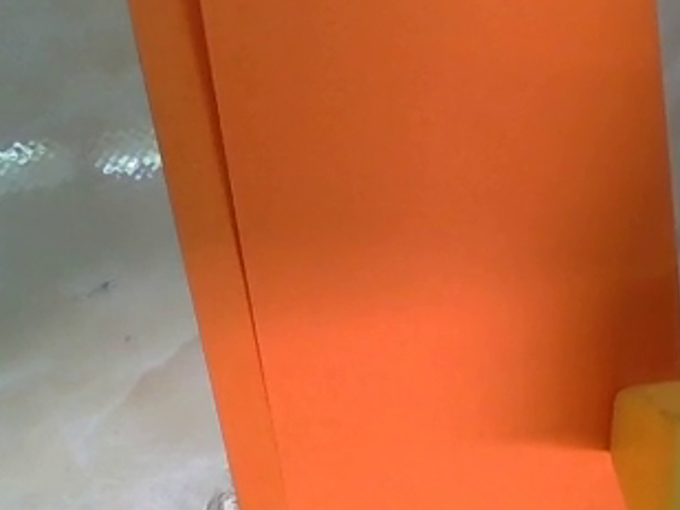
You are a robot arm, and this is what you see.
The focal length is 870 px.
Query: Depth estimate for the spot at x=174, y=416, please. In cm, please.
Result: Approximately 13.9 cm.
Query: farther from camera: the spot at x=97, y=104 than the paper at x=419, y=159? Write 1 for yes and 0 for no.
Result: 0
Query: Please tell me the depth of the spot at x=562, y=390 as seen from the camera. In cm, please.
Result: I'd estimate 16.6 cm.
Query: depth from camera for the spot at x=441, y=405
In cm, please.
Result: 15.8 cm or so.
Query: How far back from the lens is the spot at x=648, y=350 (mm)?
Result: Approximately 174 mm.
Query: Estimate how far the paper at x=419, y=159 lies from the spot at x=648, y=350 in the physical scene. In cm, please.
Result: About 6.6 cm, straight-line.
